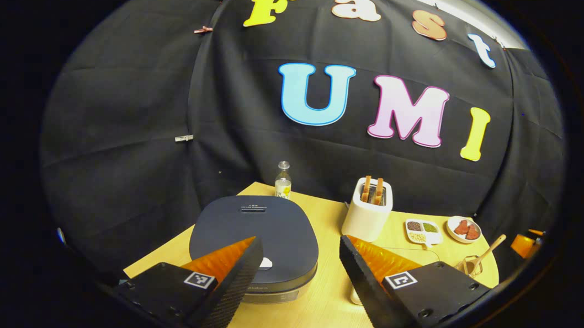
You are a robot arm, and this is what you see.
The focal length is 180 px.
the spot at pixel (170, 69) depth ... 0.596 meters
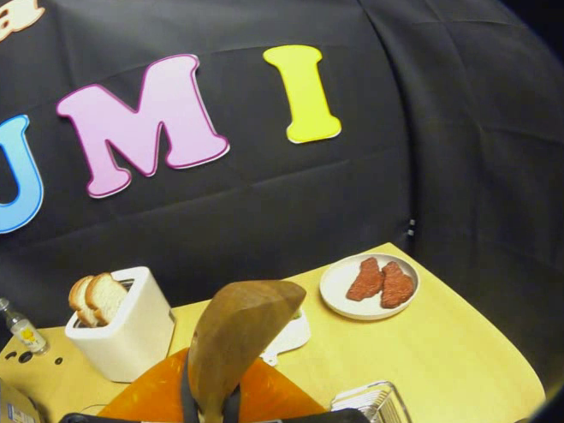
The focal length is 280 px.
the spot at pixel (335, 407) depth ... 0.230 meters
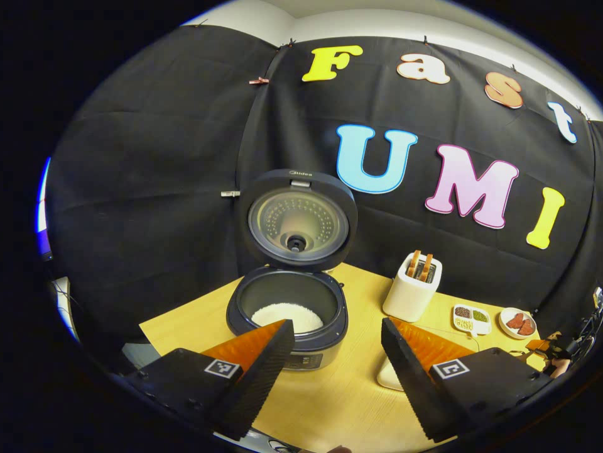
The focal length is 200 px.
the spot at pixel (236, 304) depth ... 0.344 meters
